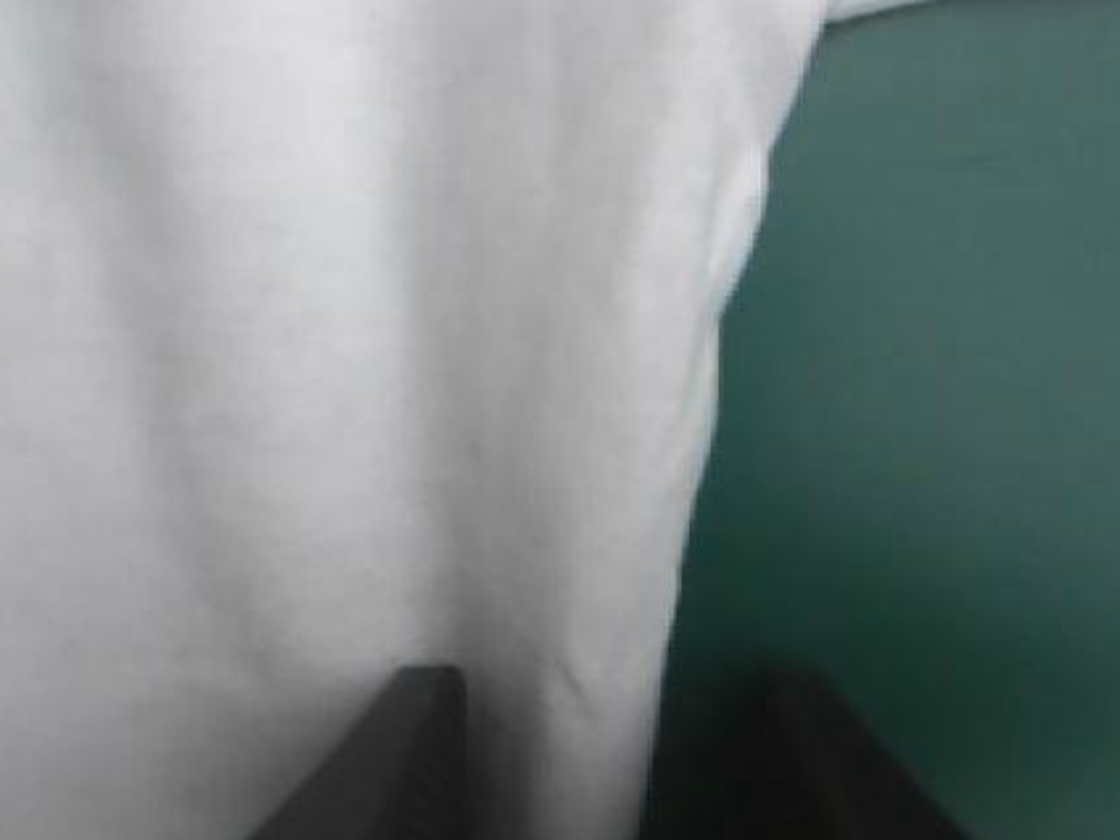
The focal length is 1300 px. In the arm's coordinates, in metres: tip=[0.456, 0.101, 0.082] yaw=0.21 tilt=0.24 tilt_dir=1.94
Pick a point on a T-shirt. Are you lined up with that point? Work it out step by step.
T-shirt: at (254, 225)
Going straight down, the gripper lands at: (607, 765)
Gap right in the image ≈ -0.031 m
Gap up in the image ≈ 0.050 m
Image right, in the arm's axes = (cos(yaw), sin(yaw)) = (cos(0.21), sin(0.21)) = (0.978, 0.208)
Image up, in the arm's axes = (-sin(yaw), cos(yaw)) = (-0.208, 0.978)
Move = gap right × image right + gap up × image up = -0.031 × (0.978, 0.208) + 0.050 × (-0.208, 0.978) = (-0.041, 0.042) m
New position = tip + move = (0.456, 0.101) + (-0.041, 0.042) = (0.415, 0.143) m
Length of the move = √((-0.041)² + 0.042²) = 0.059 m
Lined up (within 0.02 m)? 0.059 ≥ 0.02, so no
